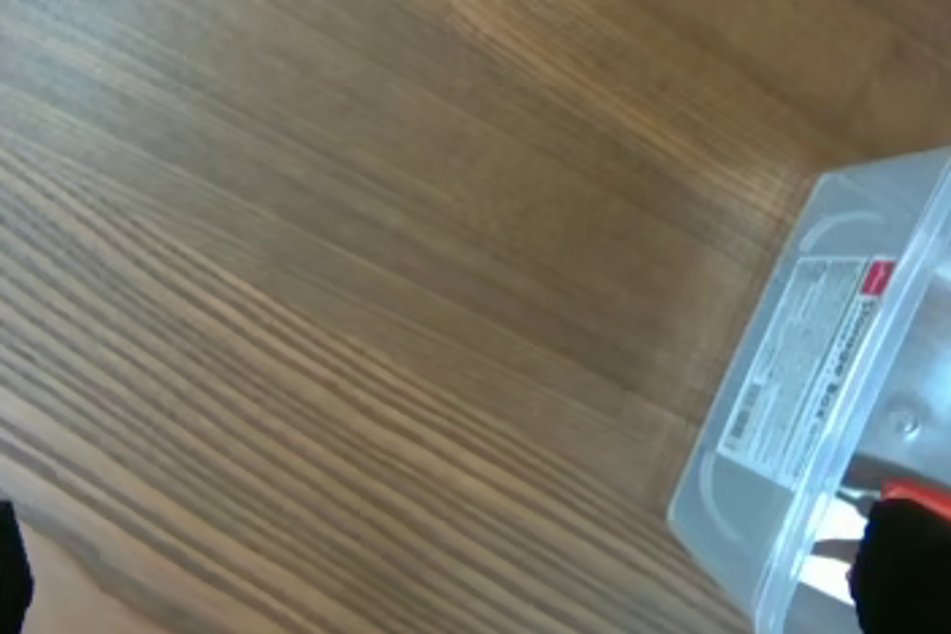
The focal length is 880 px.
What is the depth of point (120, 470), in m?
0.31
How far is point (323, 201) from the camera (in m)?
0.32
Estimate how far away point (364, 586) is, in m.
0.33
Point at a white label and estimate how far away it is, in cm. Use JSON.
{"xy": [835, 285], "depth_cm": 29.8}
